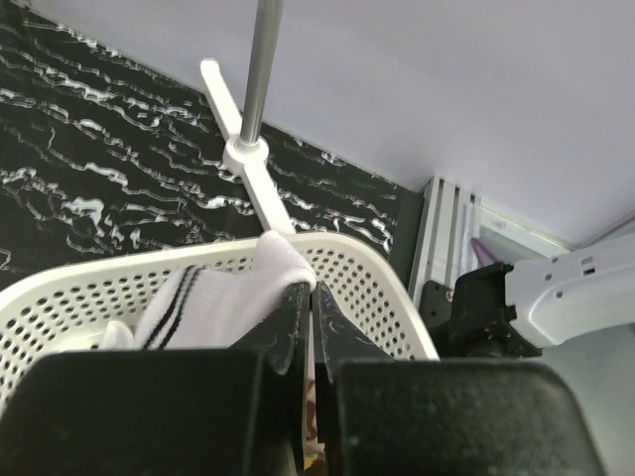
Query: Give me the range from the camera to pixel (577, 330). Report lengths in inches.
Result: About 11.8 inches.
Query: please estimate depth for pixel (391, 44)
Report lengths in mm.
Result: About 509 millimeters.
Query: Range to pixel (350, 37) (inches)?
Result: About 20.4 inches.
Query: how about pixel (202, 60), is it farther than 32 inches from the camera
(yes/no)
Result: No.
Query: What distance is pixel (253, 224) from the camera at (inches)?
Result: About 18.9 inches.
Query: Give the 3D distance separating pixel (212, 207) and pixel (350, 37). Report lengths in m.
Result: About 0.294 meters.
